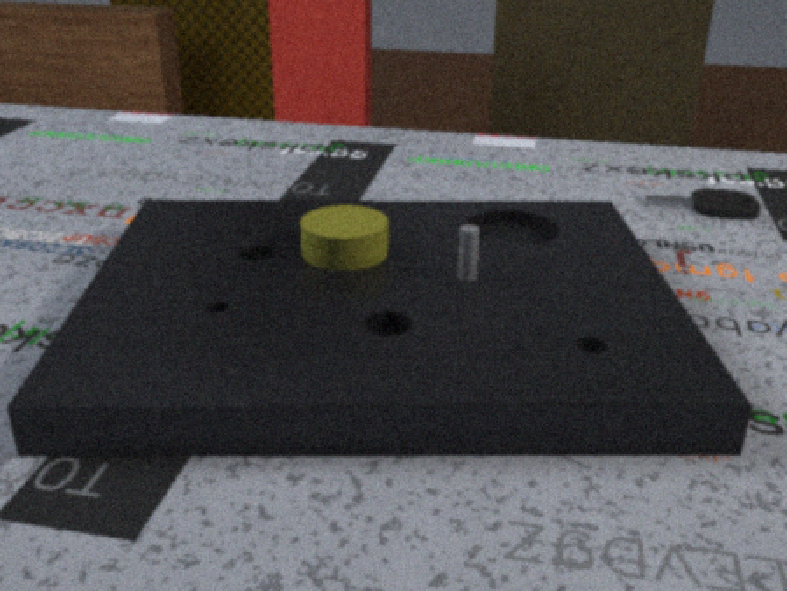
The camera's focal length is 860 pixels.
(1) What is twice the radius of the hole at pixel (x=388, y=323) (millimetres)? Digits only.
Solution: 13
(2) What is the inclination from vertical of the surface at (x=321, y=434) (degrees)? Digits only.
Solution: 0
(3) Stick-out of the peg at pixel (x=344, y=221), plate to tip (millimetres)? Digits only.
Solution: 11
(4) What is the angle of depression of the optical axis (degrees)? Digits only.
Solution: 27
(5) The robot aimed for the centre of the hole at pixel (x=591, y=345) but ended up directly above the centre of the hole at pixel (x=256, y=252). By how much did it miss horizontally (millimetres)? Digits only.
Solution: 110
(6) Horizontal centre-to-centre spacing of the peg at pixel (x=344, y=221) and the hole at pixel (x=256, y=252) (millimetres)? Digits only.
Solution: 28
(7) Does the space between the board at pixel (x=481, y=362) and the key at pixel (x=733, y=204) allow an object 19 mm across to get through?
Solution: Yes.
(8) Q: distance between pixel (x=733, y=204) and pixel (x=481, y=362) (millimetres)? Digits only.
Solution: 182
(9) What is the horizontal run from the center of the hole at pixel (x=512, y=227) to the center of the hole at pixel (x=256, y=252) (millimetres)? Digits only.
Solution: 87
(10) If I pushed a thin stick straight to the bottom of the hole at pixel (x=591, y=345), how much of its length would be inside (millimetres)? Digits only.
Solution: 3
